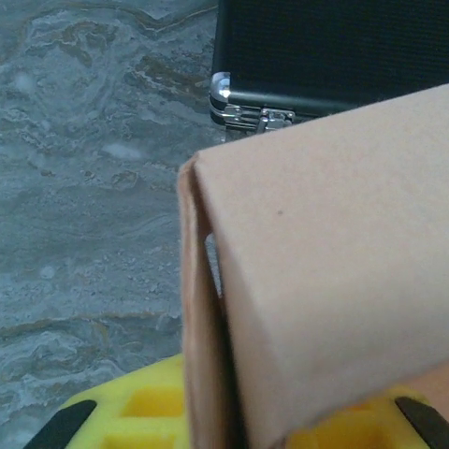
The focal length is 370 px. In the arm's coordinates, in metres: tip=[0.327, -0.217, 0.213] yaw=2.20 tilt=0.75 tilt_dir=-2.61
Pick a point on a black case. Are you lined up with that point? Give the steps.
Black case: pixel (295, 61)
Going straight down, the gripper lands at: (221, 347)
Gap right in the image ≈ 0.049 m
Gap up in the image ≈ 0.202 m
Image right, in the arm's axes = (cos(yaw), sin(yaw)) = (cos(2.20), sin(2.20)) = (-0.589, 0.808)
Image up, in the arm's axes = (-sin(yaw), cos(yaw)) = (-0.808, -0.589)
Move = gap right × image right + gap up × image up = 0.049 × (-0.589, 0.808) + 0.202 × (-0.808, -0.589) = (-0.192, -0.079) m
Goal = tip + move = (0.327, -0.217) + (-0.192, -0.079) = (0.135, -0.296) m
Distance to move = √((-0.192)² + (-0.079)²) = 0.208 m
Lined up (within 0.02 m)? 0.208 ≥ 0.02, so no
